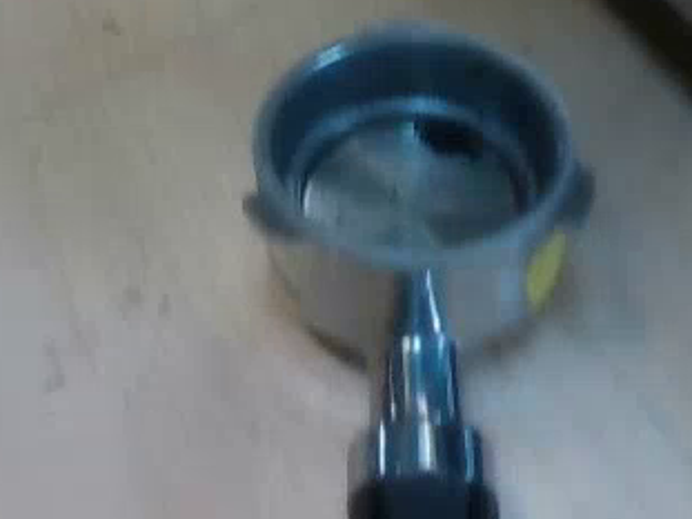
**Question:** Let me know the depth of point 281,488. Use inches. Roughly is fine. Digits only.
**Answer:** 10

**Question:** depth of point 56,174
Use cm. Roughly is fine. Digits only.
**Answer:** 29

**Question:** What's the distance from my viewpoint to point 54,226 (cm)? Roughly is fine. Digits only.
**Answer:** 28

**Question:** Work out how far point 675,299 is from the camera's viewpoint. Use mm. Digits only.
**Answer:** 277

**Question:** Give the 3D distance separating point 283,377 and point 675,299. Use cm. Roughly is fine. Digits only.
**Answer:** 8

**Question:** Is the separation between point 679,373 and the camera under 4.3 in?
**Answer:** no

